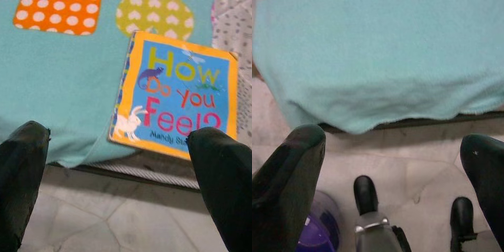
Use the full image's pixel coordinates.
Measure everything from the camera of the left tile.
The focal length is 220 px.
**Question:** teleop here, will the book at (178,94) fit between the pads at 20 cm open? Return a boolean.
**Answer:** true

